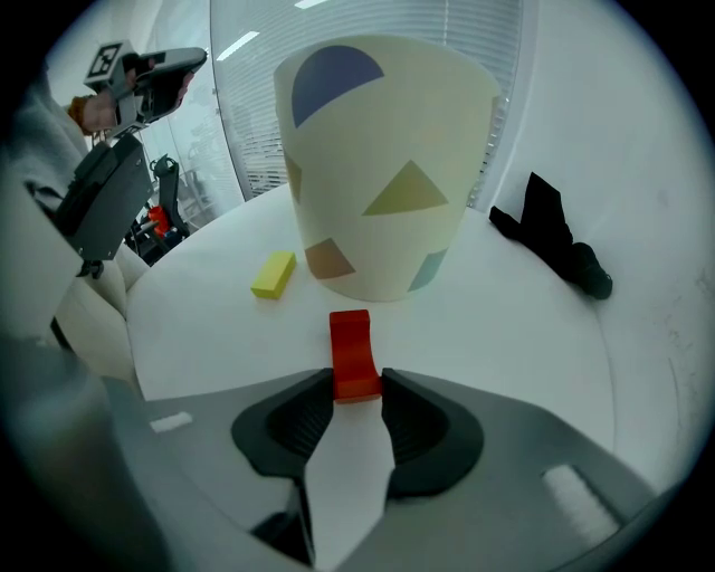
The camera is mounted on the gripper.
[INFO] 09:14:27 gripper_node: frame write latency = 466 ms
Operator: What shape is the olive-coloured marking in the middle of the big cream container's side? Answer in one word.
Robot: Triangle
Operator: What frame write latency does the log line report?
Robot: 466 ms
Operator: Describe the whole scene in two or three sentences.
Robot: A gripper reaches over a white table, with a red block at its black fingertips. Beyond it stand a large cream container decorated with coloured shapes, a small yellow block and a crumpled-looking black item. In the background there are window blinds, and at the left a person's hand is holding another device.
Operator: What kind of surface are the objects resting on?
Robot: A white tabletop
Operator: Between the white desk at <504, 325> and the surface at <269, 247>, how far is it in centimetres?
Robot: 31.6cm
